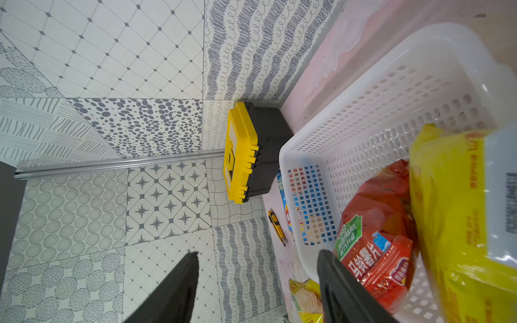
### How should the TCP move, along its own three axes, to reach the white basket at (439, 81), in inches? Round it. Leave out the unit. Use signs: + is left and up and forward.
-8, 3, 6

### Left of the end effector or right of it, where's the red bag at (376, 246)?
right

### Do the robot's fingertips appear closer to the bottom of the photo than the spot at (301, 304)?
no

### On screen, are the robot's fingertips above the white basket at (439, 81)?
no

